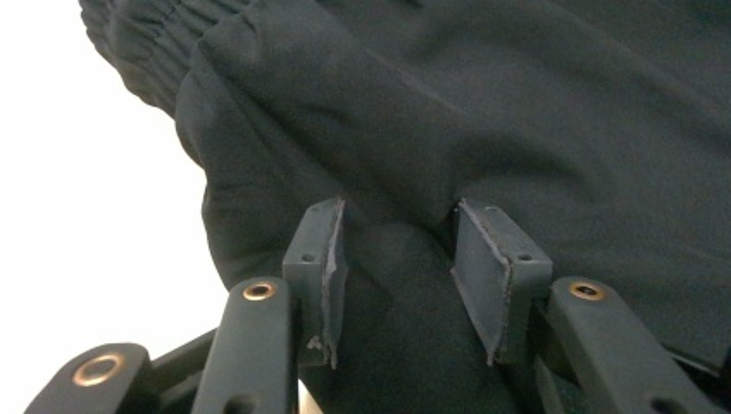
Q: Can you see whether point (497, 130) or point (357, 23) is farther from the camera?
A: point (357, 23)
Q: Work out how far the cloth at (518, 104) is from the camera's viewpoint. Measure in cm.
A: 13.9 cm
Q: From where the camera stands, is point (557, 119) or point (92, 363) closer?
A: point (92, 363)
